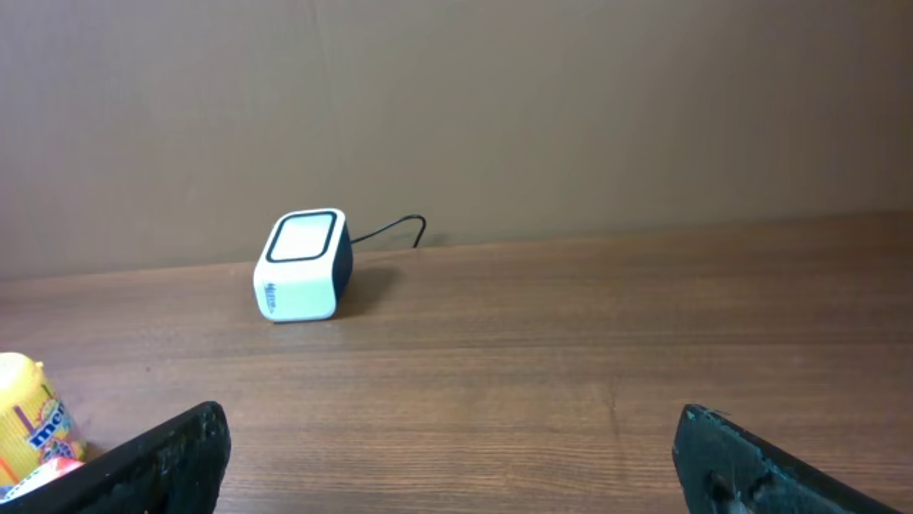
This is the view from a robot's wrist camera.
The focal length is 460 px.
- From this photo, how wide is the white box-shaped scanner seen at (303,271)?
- It measures about 10.1 centimeters.
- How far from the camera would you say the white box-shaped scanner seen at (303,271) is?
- That's 48.8 centimeters.
